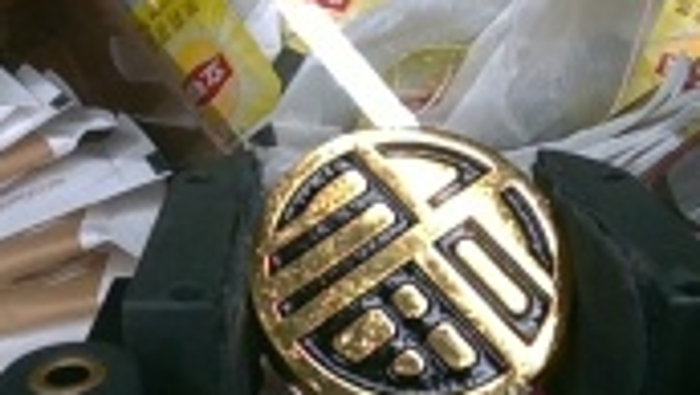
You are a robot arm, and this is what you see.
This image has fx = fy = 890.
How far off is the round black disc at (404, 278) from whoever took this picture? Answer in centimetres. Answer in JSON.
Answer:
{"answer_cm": 9}
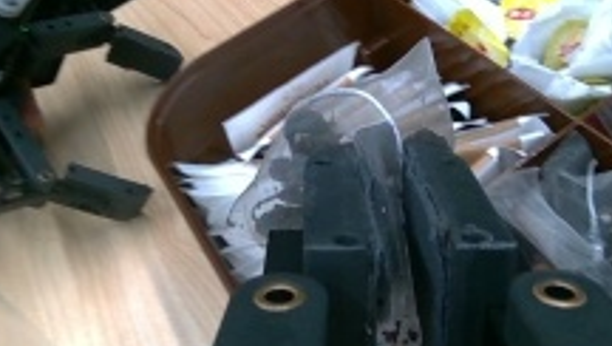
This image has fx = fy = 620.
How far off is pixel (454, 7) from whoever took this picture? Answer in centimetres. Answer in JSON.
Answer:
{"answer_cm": 27}
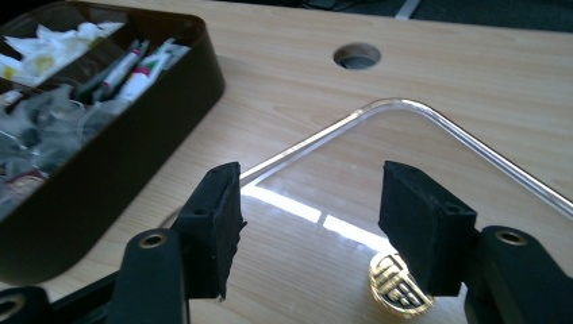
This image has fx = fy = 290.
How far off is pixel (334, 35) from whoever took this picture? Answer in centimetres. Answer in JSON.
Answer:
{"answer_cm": 34}
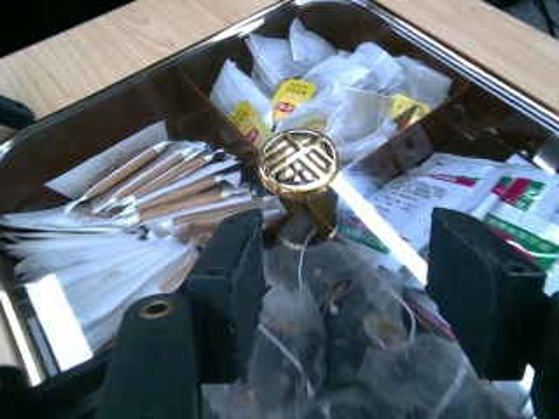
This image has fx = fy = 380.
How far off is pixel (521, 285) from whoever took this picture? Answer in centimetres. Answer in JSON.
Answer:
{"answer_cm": 7}
